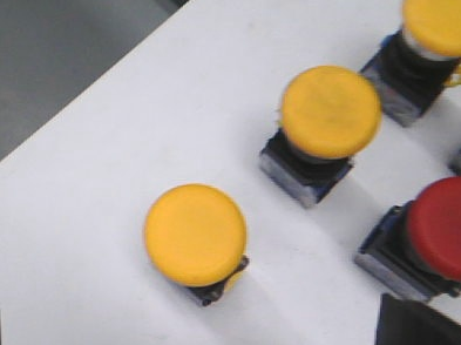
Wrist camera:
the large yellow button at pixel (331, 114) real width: 3.7 cm
